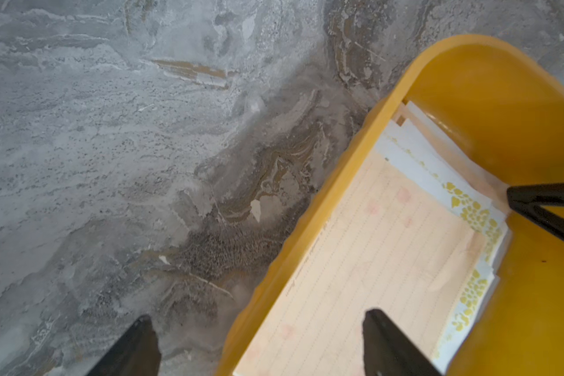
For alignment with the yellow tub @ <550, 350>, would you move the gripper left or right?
right
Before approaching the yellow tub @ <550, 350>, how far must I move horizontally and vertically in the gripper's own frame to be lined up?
right: 16.3 centimeters, down: 7.7 centimeters
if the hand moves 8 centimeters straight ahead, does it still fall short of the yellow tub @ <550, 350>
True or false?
false
